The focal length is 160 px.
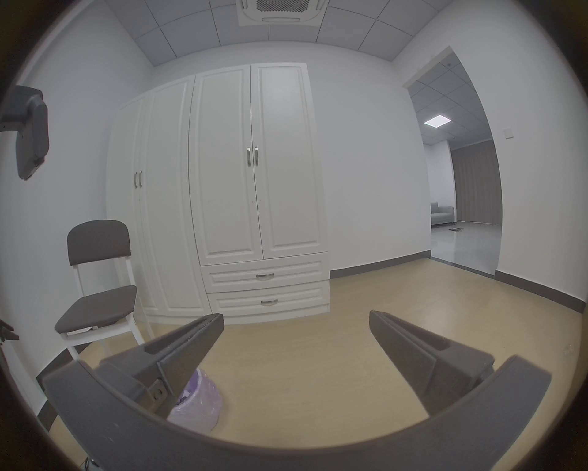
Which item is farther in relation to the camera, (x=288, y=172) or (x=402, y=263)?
(x=402, y=263)

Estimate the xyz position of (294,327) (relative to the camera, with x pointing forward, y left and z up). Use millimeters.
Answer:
(918, -2, -575)

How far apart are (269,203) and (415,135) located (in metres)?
2.179

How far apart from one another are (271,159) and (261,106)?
366 mm

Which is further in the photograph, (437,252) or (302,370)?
(437,252)

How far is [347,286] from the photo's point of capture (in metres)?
1.394

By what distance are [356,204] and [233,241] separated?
4.076 ft

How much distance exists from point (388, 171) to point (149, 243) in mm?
2282

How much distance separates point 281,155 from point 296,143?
0.119 metres

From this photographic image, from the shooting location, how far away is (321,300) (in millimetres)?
1009

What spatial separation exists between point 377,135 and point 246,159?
1.543 m

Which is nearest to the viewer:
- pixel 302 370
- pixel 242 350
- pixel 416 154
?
pixel 302 370

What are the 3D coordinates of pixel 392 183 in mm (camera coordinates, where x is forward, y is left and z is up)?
(1574, -1121, 594)

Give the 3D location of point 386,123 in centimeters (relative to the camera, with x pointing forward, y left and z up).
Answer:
(148.1, -109.6, 133.3)

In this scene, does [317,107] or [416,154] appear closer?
[317,107]

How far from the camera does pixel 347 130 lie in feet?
4.732

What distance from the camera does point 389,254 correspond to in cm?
167.6

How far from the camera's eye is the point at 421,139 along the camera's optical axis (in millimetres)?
1552

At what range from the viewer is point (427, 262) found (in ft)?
5.232

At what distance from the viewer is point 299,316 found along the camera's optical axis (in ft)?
3.329

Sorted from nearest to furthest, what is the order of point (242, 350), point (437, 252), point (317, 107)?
point (242, 350)
point (317, 107)
point (437, 252)

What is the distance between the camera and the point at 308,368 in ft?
1.977

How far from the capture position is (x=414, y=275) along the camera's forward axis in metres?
1.358
